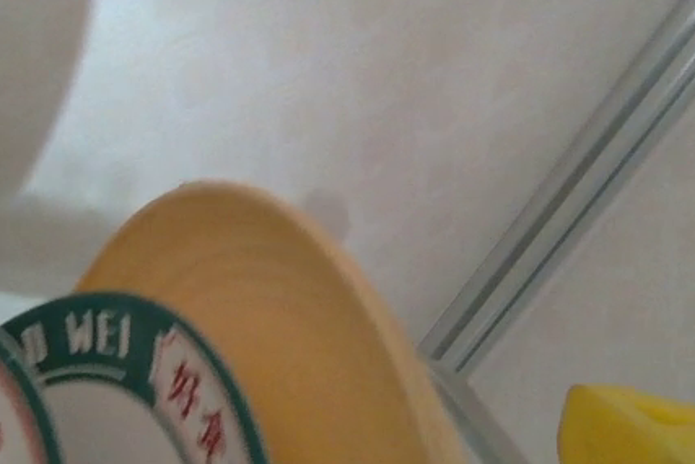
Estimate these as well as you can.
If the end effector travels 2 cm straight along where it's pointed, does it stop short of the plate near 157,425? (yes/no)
Yes
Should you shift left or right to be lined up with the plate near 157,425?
With the gripper as reference, the plate near 157,425 sits to the left.
